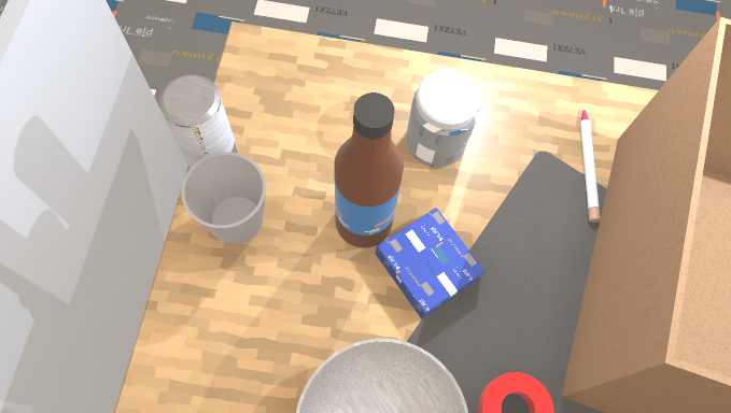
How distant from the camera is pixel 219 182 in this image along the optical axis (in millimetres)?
658

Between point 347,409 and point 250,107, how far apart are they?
344 mm

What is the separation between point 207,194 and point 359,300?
18.6 centimetres

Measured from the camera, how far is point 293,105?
736mm

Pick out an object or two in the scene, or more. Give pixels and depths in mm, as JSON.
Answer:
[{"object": "marker", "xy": [589, 168], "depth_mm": 707}, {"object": "can", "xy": [197, 117], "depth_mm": 575}, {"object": "box", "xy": [429, 262], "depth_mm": 643}, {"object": "cup", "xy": [226, 196], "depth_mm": 683}]

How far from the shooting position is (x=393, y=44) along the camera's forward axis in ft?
5.703

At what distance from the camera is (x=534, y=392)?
609mm

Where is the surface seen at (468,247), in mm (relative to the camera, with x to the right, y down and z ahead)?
(108, 43, 680)

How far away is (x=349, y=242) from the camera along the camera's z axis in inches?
26.51

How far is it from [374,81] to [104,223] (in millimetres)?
434

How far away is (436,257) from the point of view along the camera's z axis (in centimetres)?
64.5

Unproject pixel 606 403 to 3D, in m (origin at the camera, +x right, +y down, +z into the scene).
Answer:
(0.218, 0.179, 0.587)

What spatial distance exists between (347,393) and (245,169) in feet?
0.769

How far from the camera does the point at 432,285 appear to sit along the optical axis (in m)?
0.634

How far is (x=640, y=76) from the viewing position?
1729 millimetres
